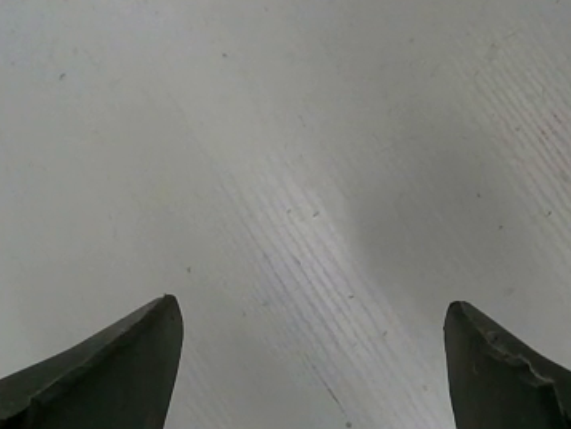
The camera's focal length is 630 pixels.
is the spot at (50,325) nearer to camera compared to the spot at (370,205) No
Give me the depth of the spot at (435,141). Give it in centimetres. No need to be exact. 23 cm
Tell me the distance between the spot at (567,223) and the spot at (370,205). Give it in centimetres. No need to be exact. 7 cm
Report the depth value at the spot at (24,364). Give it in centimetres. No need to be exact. 29 cm
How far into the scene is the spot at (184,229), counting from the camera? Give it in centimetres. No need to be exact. 26 cm
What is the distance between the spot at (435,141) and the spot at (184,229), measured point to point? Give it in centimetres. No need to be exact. 11 cm
